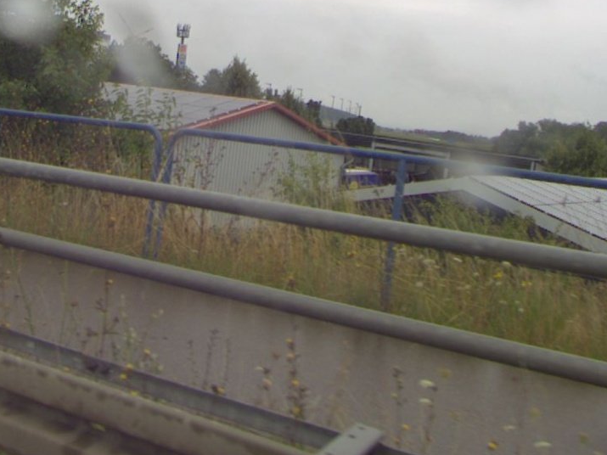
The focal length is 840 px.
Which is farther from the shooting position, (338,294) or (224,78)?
(224,78)

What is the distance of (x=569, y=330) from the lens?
584 cm

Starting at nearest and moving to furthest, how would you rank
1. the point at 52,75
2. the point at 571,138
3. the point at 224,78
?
the point at 52,75 < the point at 571,138 < the point at 224,78

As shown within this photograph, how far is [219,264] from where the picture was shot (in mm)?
6582

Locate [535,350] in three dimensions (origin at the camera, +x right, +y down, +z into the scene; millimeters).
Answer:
(1443, 738, 5778)

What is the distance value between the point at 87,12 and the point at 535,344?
1456 cm

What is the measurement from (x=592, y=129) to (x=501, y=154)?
6241mm

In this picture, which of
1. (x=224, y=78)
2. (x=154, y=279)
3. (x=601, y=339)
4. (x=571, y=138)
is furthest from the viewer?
(x=224, y=78)

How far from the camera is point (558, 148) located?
6012cm

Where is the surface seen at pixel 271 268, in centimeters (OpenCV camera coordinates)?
(-26, 30, 651)

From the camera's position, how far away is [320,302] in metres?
6.22

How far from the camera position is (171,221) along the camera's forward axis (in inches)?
290

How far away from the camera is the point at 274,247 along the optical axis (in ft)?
22.1

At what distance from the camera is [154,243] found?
7005 mm

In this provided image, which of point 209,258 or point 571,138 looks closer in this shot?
point 209,258

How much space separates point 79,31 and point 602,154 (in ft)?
162

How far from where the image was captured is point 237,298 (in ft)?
20.8

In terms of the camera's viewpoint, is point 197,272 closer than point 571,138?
Yes

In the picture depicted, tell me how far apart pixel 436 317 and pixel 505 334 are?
56 cm

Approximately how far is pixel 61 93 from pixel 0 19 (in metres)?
2.11

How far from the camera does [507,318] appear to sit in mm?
5932

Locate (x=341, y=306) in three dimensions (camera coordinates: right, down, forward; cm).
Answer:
(25, 53, 619)

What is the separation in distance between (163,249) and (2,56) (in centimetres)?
1123
